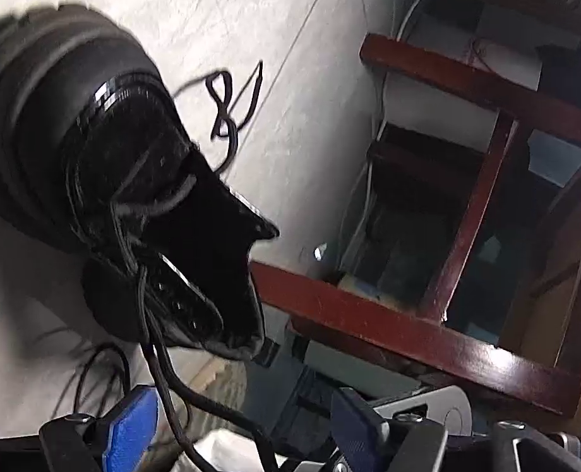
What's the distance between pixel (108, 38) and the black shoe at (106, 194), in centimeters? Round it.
I'd say 6 cm.
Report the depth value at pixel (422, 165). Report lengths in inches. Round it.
Somewhere near 35 in.
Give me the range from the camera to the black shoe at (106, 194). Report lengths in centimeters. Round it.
That's 18 cm.
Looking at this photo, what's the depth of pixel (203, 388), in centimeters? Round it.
Around 52 cm.
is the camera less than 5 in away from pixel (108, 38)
no
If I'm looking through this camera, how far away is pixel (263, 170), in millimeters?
490 mm, roughly.
